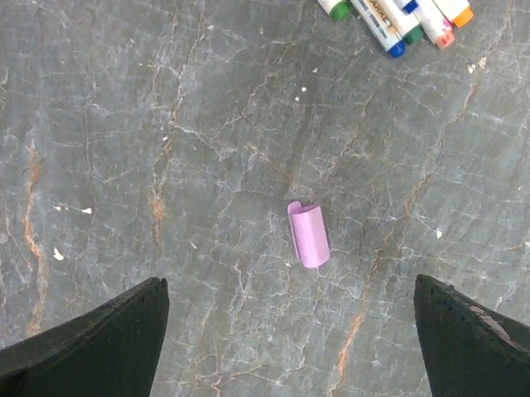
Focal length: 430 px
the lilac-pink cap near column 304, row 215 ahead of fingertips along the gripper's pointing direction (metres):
0.10
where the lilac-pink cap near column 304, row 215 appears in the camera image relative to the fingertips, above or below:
above
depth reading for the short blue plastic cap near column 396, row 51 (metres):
0.25
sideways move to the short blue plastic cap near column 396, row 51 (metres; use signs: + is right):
0.06
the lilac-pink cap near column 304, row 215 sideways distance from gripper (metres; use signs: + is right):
0.01
